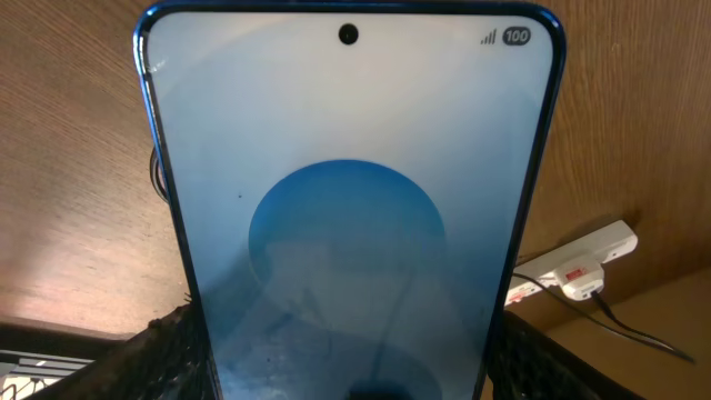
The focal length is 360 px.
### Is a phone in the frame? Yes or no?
Yes

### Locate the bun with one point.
Not in view

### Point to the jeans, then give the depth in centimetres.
No jeans in view

